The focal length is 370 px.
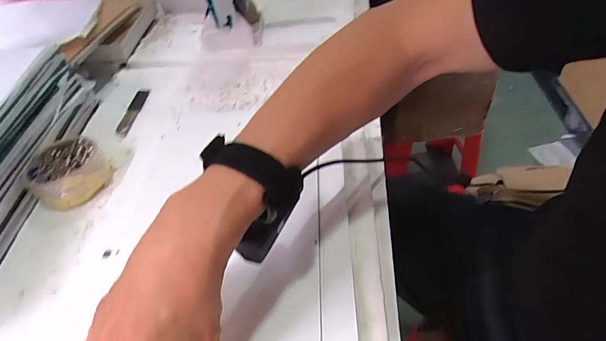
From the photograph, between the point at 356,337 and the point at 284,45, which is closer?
the point at 356,337

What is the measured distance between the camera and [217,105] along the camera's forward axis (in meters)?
0.538

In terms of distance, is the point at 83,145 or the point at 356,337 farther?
the point at 83,145

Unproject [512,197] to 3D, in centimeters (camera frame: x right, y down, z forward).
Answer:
(26.4, 3.4, 46.2)

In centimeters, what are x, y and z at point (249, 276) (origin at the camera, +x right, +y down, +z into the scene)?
(-4.8, 9.6, 33.5)

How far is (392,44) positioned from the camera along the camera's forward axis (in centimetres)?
27.6

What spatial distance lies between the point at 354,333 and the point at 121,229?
257mm

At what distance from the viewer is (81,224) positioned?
0.405m

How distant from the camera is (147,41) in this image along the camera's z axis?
2.369 feet

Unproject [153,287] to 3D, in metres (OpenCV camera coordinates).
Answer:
(-0.086, 0.067, 0.212)

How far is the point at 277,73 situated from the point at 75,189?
1.058ft

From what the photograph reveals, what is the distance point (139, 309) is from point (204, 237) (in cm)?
5.5

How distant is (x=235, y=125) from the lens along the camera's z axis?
0.485 metres

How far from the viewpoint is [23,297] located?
14.08 inches

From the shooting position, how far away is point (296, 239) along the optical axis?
1.140 ft

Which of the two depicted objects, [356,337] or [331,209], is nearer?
[356,337]

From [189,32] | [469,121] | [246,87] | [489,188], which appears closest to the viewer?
[489,188]

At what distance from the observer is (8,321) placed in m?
0.340

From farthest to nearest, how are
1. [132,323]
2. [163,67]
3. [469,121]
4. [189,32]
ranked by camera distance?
[469,121] > [189,32] > [163,67] > [132,323]

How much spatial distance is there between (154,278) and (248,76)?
1.410ft

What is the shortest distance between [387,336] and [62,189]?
37.0 cm

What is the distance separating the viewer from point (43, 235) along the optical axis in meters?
0.410

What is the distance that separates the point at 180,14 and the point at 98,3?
0.496 feet
